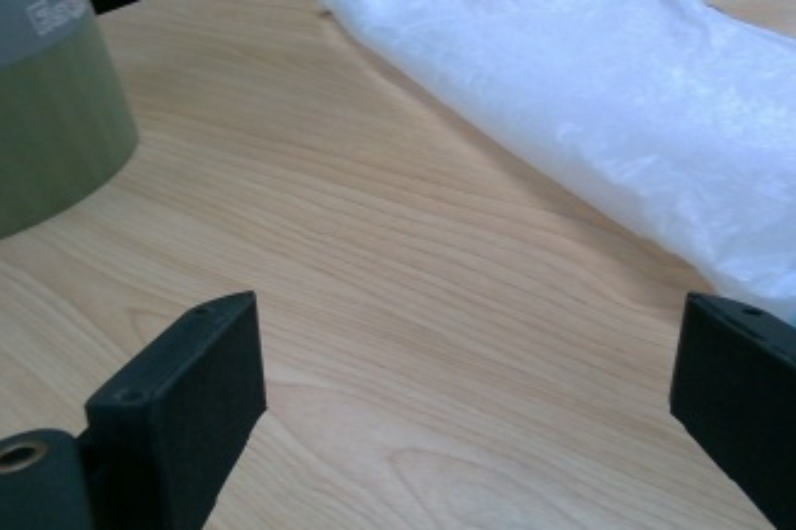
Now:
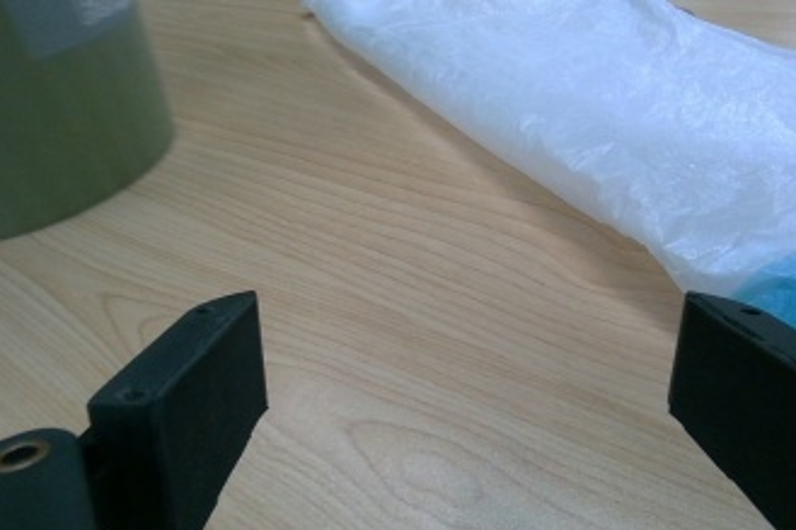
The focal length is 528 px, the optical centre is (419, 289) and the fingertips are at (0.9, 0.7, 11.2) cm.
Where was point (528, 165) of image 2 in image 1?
[567, 177]
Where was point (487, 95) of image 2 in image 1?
[519, 101]
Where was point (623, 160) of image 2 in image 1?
[667, 174]
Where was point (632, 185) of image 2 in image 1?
[679, 200]
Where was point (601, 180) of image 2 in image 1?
[645, 194]
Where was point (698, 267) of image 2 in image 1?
[752, 289]
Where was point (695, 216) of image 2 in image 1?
[746, 234]
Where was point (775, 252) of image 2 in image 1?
out of view
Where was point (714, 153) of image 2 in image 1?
[759, 164]
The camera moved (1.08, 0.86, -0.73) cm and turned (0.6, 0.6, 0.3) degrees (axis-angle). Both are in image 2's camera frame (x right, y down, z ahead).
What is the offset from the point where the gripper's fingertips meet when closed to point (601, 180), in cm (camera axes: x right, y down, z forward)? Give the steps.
In image 1: (645, 194)
Lens distortion: small
With the camera's turn undone = (645, 194) rotated by (-0.6, -0.6, -0.3) degrees = (638, 199)
Parallax in x = 638 - 601 = 37 px
Pixels from centre = 638 - 419 = 219 px
Depth = (focal length · move right - pixels from centre · move ahead) / parallax = (528 · 1.08 - 219 · (-0.73)) / 37 = (570.24 - (-159.87)) / 37 = 730.11 / 37 = 19.7 cm
Right of the camera = (x - centre x) · depth / focal length = (601 - 419) · 19.7 / 528 = 6.8 cm
Down from the camera = (y - centre y) · depth / focal length = (180 - 289) · 19.7 / 528 = -4.1 cm
From the fingertips = (right, down, depth) - fingertips = (6.8, -4.1, 19.7) - (0.9, 0.7, 11.2) = (5.9, -4.8, 8.5) cm
Between the fingers? no
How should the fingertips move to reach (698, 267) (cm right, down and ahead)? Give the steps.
In image 1: (752, 289)
Lens distortion: small
With the camera's turn undone = (752, 289) rotated by (-0.6, -0.6, -0.3) degrees = (744, 293)
Parallax in x = 744 - 698 = 46 px
Pixels from centre = 744 - 419 = 325 px
Depth = (focal length · move right - pixels from centre · move ahead) / parallax = (528 · 1.08 - 325 · (-0.73)) / 46 = (570.24 - (-237.25)) / 46 = 807.49 / 46 = 17.6 cm
Right of the camera = (x - centre x) · depth / focal length = (698 - 419) · 17.6 / 528 = 9.3 cm
Down from the camera = (y - centre y) · depth / focal length = (267 - 289) · 17.6 / 528 = -0.7 cm
From the fingertips = (right, down, depth) - fingertips = (9.3, -0.7, 17.6) - (0.9, 0.7, 11.2) = (8.4, -1.4, 6.4) cm
Between the fingers? no
